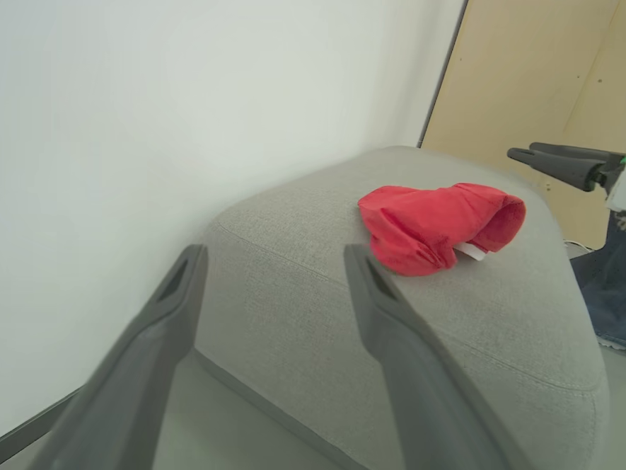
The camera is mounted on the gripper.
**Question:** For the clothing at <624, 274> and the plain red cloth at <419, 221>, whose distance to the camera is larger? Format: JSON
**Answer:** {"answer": "clothing"}

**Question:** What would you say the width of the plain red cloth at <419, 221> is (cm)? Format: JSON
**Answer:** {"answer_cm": 9.3}

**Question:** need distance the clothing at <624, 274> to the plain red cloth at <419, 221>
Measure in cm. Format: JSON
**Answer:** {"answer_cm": 82.3}

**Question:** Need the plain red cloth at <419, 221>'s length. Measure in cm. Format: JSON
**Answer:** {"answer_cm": 16.8}

